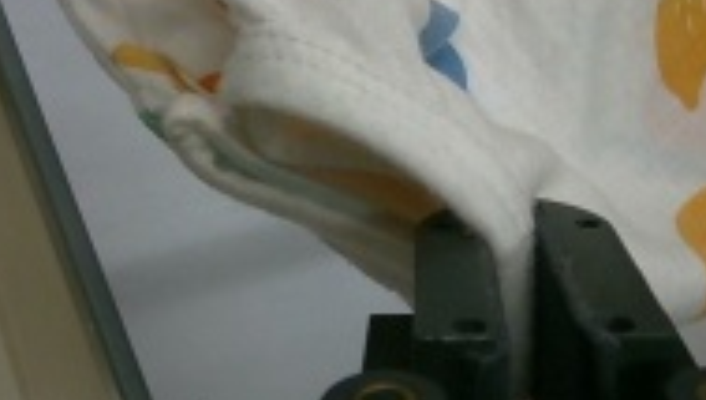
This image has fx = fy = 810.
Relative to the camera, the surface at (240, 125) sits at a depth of 97 millimeters.
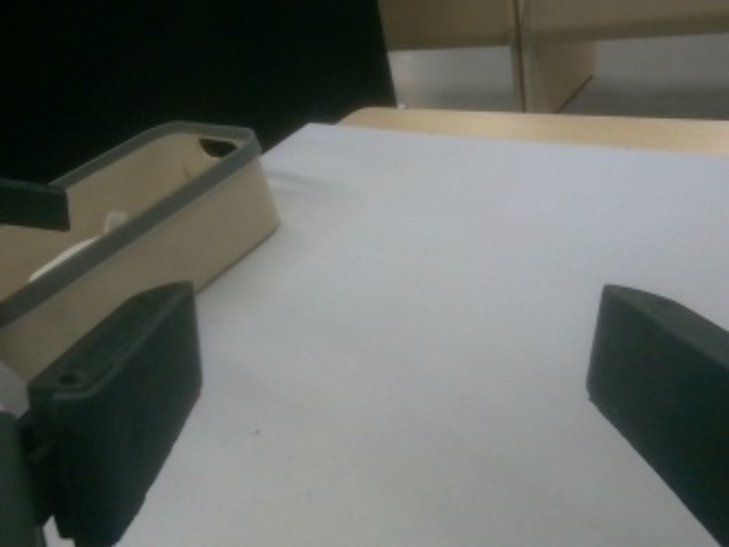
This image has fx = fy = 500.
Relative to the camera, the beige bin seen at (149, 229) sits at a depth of 362 millimeters.
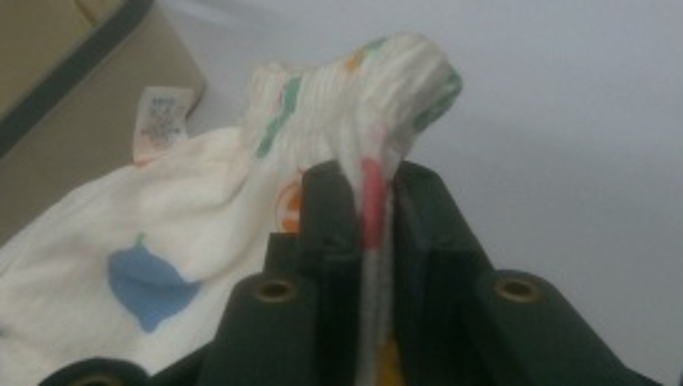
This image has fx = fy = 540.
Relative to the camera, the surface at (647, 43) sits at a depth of 267 millimeters.
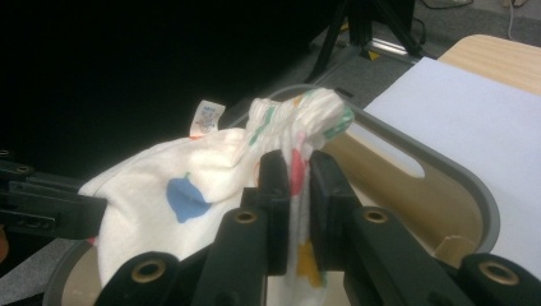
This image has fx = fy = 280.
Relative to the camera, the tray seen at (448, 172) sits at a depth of 172 millimeters.
